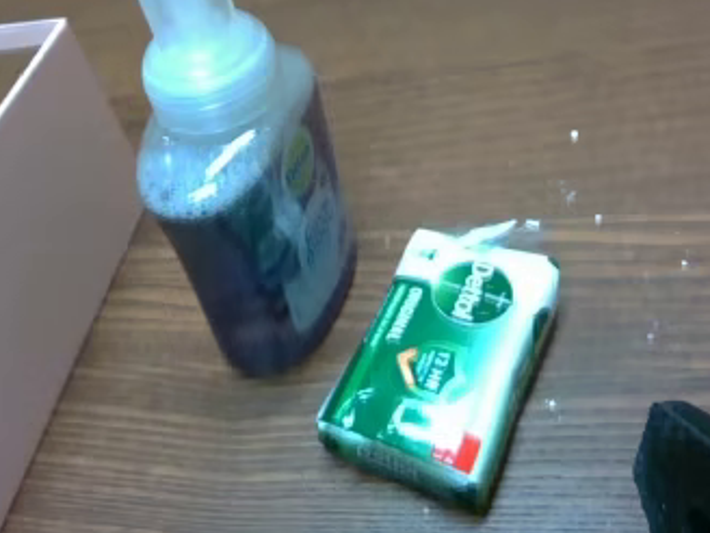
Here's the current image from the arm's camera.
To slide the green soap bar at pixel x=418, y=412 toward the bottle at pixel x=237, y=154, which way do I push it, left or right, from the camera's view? Left
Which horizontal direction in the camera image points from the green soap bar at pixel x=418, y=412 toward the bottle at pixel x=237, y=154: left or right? Left
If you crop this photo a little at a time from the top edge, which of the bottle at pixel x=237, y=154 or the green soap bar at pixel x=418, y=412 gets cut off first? The bottle
